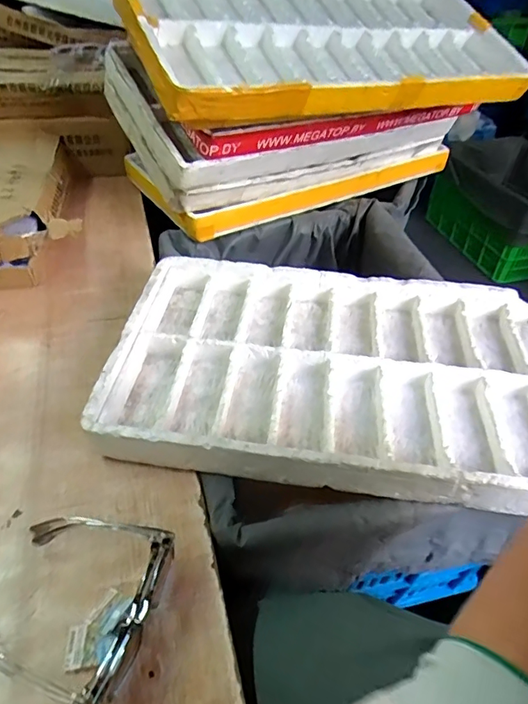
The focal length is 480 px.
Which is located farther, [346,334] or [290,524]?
[346,334]

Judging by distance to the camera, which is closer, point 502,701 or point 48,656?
point 502,701

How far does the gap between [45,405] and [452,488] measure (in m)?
0.509

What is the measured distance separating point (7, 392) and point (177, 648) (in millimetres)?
407

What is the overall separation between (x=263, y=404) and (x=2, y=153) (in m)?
0.754

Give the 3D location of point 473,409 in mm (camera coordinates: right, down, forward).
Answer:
(280, 76, 653)

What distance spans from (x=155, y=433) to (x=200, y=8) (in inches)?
27.52

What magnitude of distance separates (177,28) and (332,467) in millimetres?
671

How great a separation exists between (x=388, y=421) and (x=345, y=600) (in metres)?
0.208

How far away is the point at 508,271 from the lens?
7.615 ft

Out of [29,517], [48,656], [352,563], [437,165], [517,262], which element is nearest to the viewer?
[48,656]

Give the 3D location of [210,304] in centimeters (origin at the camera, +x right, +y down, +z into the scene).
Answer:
(-8.5, -7.6, 75.4)

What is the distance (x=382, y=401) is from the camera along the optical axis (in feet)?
2.046

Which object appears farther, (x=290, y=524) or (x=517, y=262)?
(x=517, y=262)

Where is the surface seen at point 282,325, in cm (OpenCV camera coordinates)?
(2.8, -4.1, 73.7)

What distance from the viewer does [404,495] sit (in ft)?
1.786

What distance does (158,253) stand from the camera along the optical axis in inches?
35.96

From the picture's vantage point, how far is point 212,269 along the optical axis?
2.548 feet

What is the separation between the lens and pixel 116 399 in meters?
0.596

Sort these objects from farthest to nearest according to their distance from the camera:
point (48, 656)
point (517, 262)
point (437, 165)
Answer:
point (517, 262) > point (437, 165) > point (48, 656)

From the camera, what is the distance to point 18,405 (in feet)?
2.081

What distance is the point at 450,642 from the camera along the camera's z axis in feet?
0.881

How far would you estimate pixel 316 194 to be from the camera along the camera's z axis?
1020 millimetres
